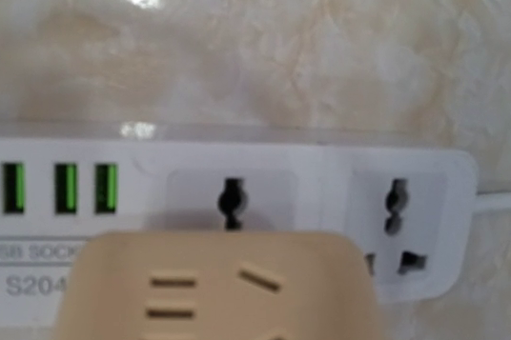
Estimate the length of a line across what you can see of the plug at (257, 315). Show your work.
True size ≈ 5.3 cm
Edge pixels: (58, 315), (378, 315)
Apparent size = 378 − 58 = 320 px
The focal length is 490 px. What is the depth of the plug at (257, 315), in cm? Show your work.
Depth = focal length × true size ÷ apparent size = 490 × 5.3 ÷ 320 = 8.1 cm
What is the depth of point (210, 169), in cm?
11.9
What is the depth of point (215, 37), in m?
0.143
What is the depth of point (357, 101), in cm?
15.8
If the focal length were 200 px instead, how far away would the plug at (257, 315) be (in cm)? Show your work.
Depth = focal length × true size ÷ apparent size = 200 × 5.3 ÷ 320 = 3.3 cm
